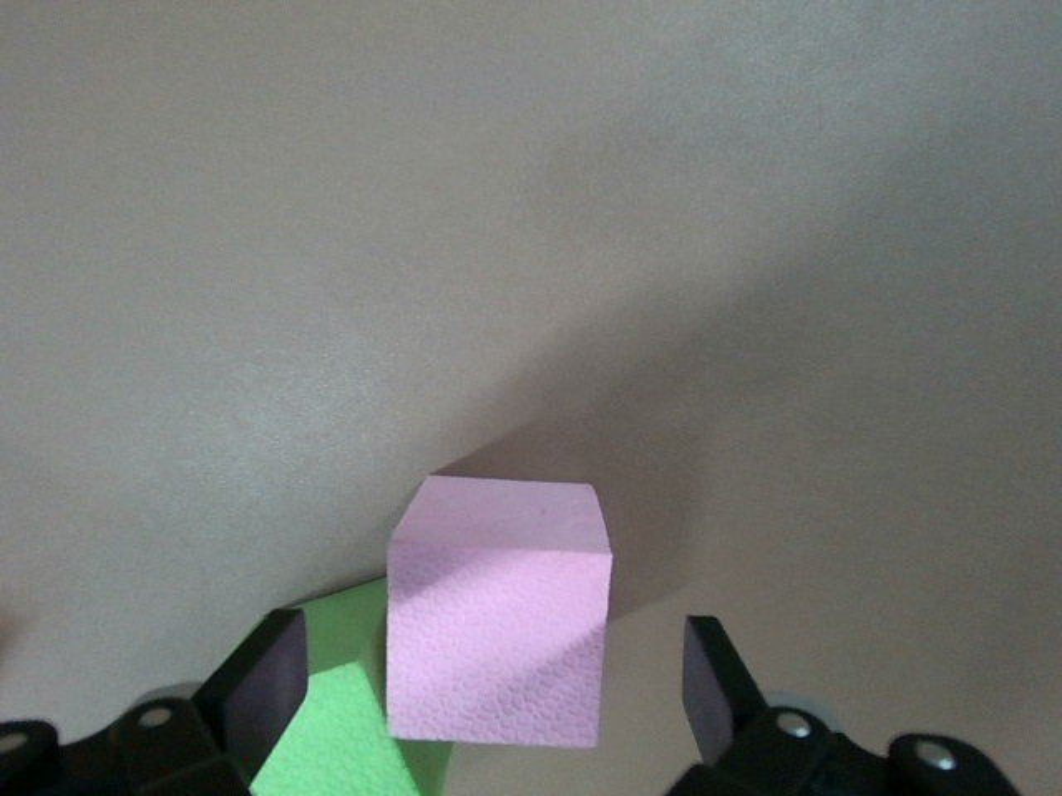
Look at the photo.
If a waterline drawn on the image rose steadily from its bottom edge, which of the green block seen at [337, 750] or the pink block seen at [500, 564] would it reach last?
Answer: The pink block.
If you packed items into a bag while scanning the picture left to right, would the green block seen at [337, 750] go in after the pink block seen at [500, 564]?
Answer: No.
If you stood in front of the camera, facing it, which way, right or left, would you turn your head to look straight at the green block seen at [337, 750]?
Answer: Right.
